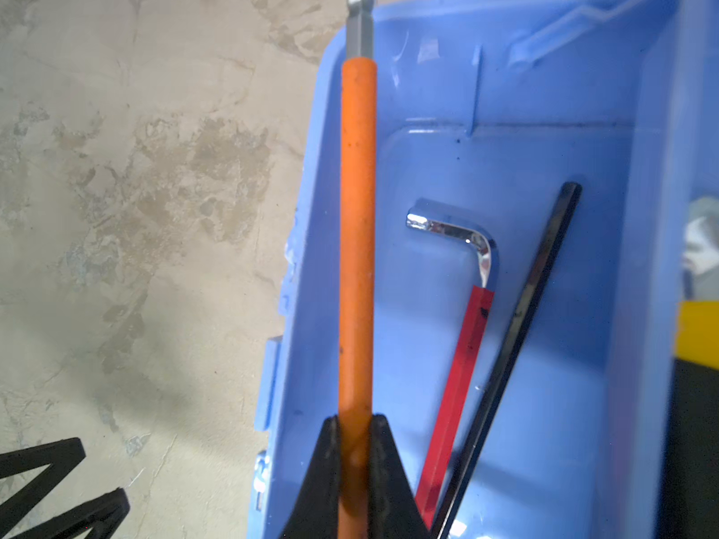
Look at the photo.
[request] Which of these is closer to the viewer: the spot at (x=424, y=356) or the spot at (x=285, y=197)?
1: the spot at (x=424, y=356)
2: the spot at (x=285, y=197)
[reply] 1: the spot at (x=424, y=356)
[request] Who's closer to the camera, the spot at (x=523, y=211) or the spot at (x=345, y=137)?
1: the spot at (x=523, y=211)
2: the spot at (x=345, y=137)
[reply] 2: the spot at (x=345, y=137)
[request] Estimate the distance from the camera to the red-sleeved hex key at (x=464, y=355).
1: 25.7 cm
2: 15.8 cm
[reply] 2: 15.8 cm
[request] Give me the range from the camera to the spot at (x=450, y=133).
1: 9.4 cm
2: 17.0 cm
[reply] 2: 17.0 cm
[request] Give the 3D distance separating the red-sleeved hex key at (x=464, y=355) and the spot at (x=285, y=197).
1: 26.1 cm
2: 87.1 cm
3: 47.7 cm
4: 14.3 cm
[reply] 4: 14.3 cm
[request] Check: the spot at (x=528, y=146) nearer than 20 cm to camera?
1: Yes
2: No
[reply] 1: Yes
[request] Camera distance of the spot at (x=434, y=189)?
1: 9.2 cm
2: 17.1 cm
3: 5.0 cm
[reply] 2: 17.1 cm
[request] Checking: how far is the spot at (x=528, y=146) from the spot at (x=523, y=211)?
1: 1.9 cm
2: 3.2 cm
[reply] 2: 3.2 cm
